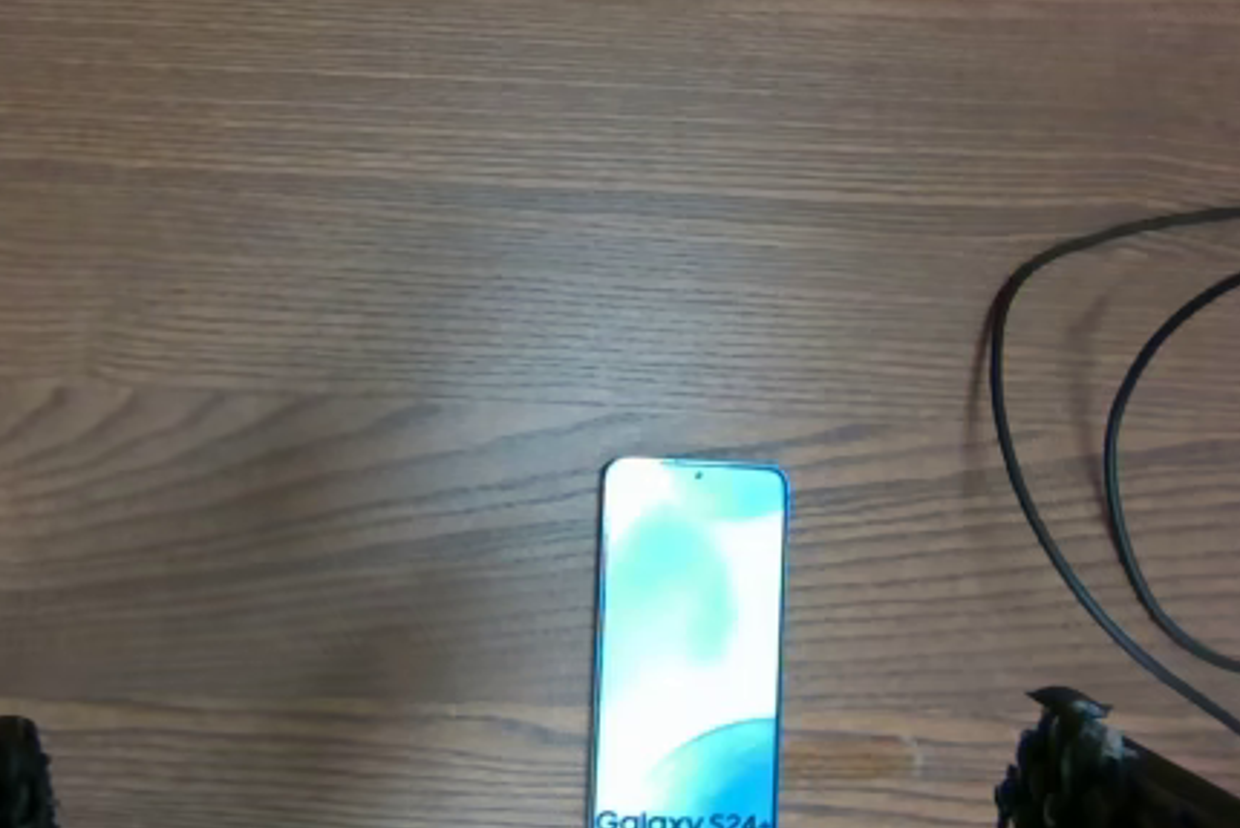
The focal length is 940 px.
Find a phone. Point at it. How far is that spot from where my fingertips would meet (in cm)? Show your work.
Where the fingertips would meet: at (495, 769), depth ~ 9.5 cm
Phone: at (690, 656), depth ~ 37.2 cm
Ahead = object depth - fingertip depth = 37.2 - 9.5 = 27.7 cm
Right of the fingertips ~ 7.5 cm
Down from the fingertips ~ 5.3 cm
Total distance = sqrt(ahead**2 + right**2 + down**2) = sqrt(27.7**2 + 7.5**2 + 5.3**2) = 29.2 cm
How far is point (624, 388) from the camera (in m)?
0.385
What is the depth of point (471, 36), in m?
0.387
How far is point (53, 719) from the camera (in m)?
0.361
